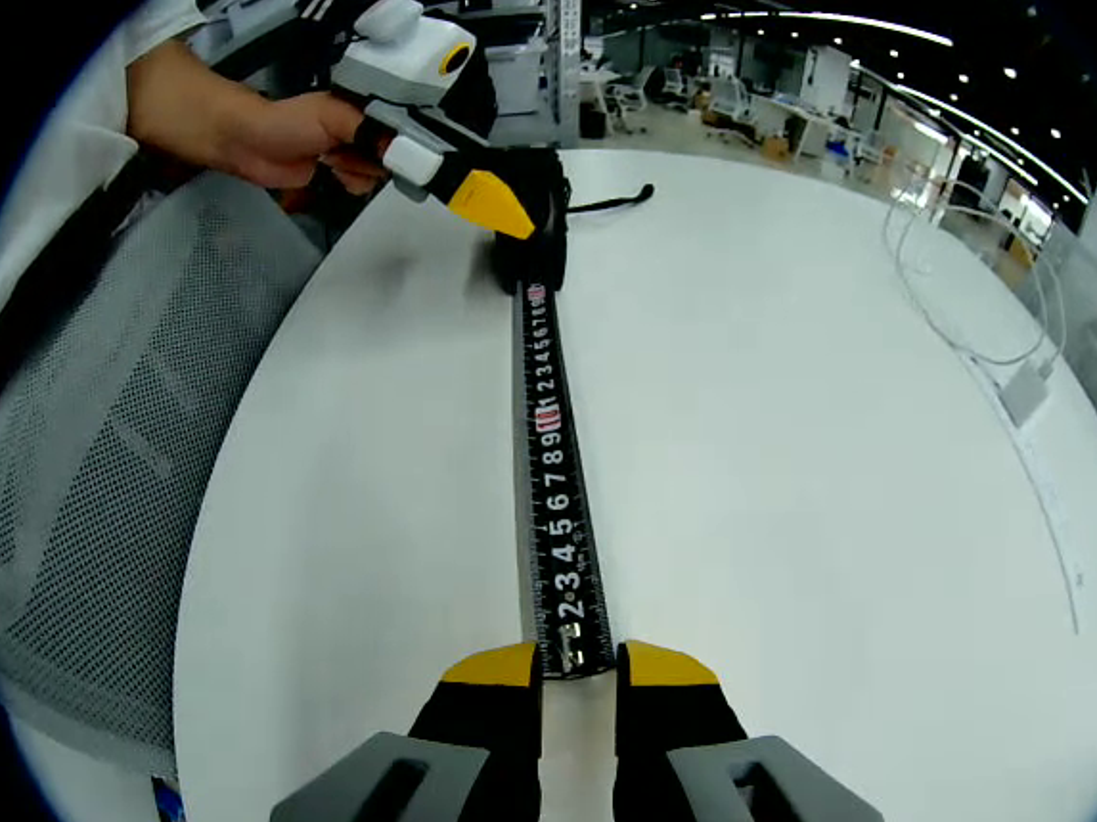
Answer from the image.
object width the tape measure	2 centimeters.
